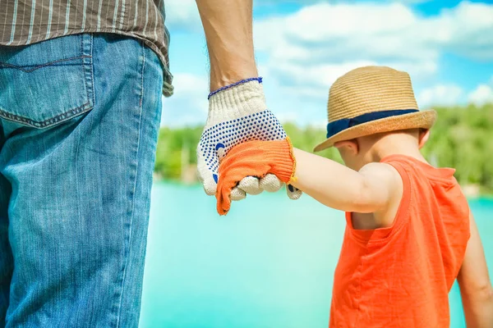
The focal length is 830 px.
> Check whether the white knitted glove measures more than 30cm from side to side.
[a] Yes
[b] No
b
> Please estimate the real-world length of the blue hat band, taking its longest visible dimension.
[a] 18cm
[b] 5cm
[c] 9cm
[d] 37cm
a
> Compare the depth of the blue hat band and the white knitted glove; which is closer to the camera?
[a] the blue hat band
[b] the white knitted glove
b
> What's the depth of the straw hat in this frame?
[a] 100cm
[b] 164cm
b
